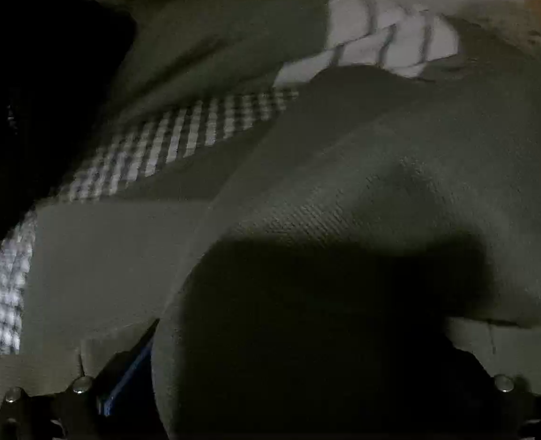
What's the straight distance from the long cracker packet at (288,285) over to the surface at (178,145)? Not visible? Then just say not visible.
not visible
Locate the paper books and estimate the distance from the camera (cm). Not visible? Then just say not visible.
not visible
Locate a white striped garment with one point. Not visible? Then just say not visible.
(383,45)
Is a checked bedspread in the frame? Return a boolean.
true
